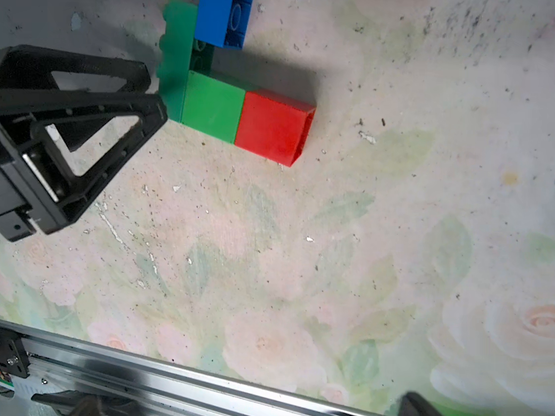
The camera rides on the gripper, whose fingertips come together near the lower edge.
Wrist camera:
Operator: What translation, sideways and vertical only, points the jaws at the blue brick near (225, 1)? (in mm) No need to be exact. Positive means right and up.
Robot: [-11, +106]
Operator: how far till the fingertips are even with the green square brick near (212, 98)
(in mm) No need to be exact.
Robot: 152
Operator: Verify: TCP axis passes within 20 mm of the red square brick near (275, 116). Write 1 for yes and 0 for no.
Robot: 0
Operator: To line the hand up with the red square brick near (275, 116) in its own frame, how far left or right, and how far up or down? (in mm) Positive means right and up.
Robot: [+18, +50]
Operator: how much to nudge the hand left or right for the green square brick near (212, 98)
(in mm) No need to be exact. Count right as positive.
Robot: -20
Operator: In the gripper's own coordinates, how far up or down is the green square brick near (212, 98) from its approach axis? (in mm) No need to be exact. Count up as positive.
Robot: +58
